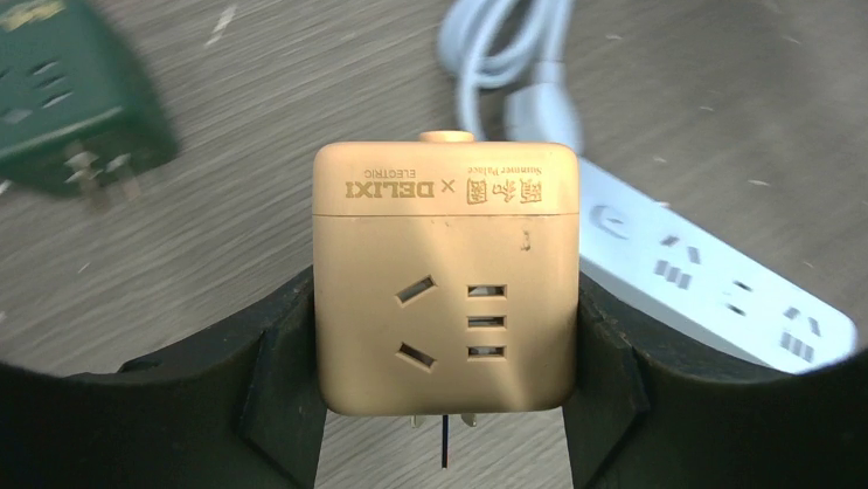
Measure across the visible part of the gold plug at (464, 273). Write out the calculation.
Physical size ≈ 5.5 cm
Opposite edges: (314, 273), (577, 273)
Size in pixels = 577 - 314 = 263 px
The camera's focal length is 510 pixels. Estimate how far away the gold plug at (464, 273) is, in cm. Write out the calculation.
Distance from the camera = focal length × physical size / size in pixels = 510 × 5.5 / 263 = 10.7 cm
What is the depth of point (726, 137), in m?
0.282
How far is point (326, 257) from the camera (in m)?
0.104
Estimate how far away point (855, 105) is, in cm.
30.1
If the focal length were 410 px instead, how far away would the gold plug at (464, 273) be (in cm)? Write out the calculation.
Distance from the camera = focal length × physical size / size in pixels = 410 × 5.5 / 263 = 8.6 cm
